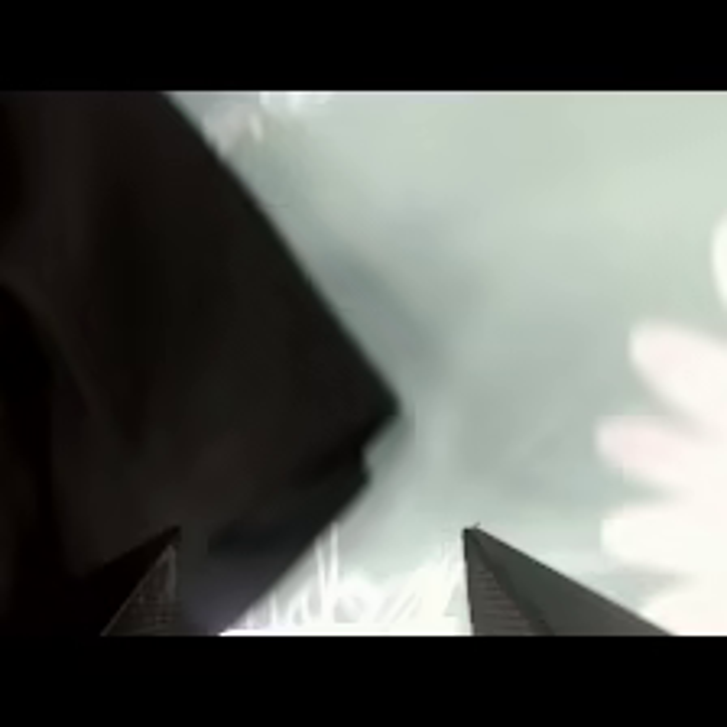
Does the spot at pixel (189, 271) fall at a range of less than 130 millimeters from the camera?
no
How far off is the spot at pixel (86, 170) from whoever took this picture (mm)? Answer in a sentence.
I'd say 219 millimeters.
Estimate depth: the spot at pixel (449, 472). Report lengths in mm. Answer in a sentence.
I'd say 192 millimeters.
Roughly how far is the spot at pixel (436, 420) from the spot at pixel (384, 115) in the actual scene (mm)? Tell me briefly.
About 74 millimeters, straight-line.
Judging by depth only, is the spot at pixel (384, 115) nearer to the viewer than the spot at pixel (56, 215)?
yes
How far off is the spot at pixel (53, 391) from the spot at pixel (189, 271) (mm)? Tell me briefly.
Looks like 82 millimeters.
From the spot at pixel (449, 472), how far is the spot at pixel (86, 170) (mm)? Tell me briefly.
roughly 137 millimeters
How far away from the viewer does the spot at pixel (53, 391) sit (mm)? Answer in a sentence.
It's roughly 262 millimeters from the lens.
